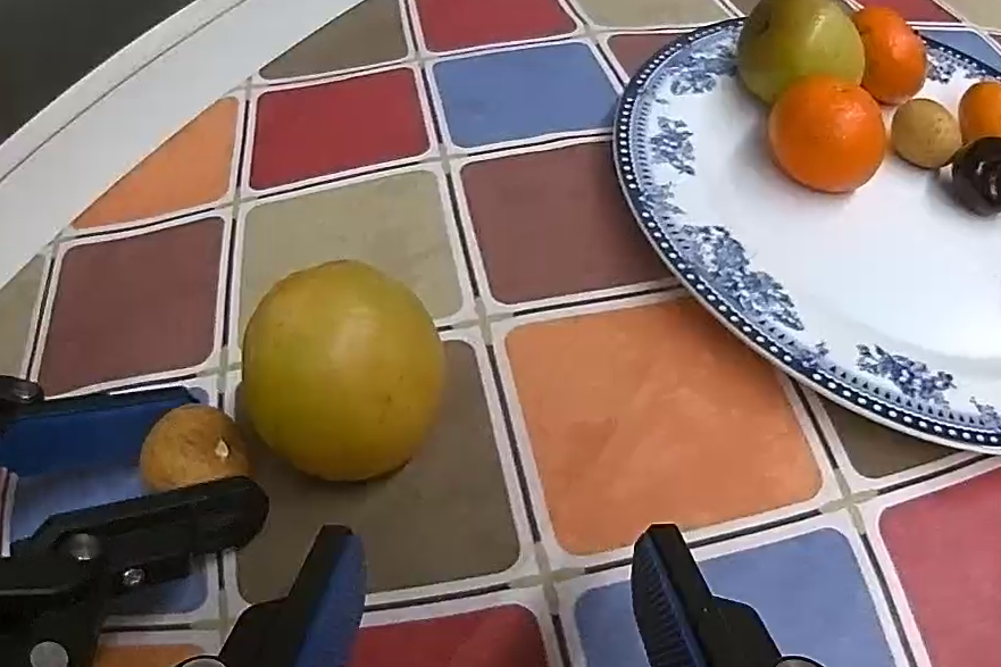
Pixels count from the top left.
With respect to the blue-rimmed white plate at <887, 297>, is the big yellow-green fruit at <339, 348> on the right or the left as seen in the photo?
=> left
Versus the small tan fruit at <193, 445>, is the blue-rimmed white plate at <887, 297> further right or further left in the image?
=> right
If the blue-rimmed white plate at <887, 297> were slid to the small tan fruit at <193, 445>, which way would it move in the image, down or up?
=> down
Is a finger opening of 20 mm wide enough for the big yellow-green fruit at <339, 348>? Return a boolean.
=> false
